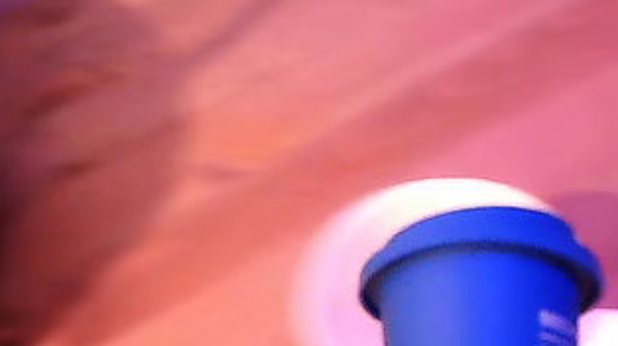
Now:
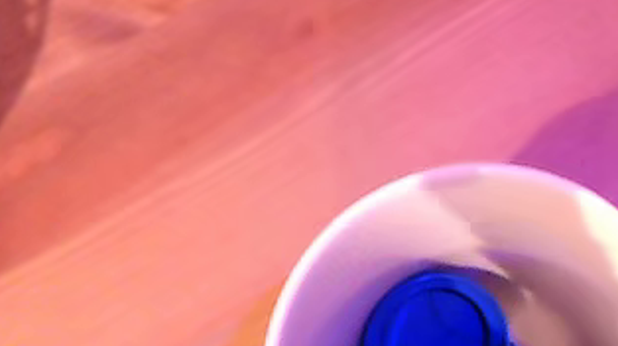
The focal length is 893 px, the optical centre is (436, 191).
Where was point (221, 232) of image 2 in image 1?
[289, 294]
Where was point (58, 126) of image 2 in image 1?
[182, 234]
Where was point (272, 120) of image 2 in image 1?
[327, 223]
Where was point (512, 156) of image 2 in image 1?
hidden
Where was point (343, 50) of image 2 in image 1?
[377, 177]
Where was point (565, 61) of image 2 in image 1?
[531, 176]
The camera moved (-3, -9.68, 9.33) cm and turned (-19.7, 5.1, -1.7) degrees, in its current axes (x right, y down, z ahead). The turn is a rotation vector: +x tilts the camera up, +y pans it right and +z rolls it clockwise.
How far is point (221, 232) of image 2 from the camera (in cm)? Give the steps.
Same point in image 1: (289, 294)
Lens distortion: small
With the camera's turn undone = (289, 294) rotated by (19.7, -5.1, 1.7) degrees = (203, -24)
Parallax in y = -24 - 232 = -256 px
Pixels from centre = -24 - 191 = -215 px
Depth = (focal length × move down - pixels from centre × move ahead) / parallax = (893 × (-9.68) - (-215) × 9.33) / (-256) = (-8644.24 - (-2005.95)) / (-256) = -6638.29 / (-256) = 25.9 cm
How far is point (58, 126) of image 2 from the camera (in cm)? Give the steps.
Same point in image 1: (182, 234)
Lens distortion: small
With the camera's turn undone = (182, 234) rotated by (19.7, -5.1, 1.7) degrees = (82, -95)
Parallax in y = -95 - 126 = -221 px
Pixels from centre = -95 - 191 = -286 px
Depth = (focal length × move down - pixels from centre × move ahead) / parallax = (893 × (-9.68) - (-286) × 9.33) / (-221) = (-8644.24 - (-2668.38)) / (-221) = -5975.86 / (-221) = 27.0 cm
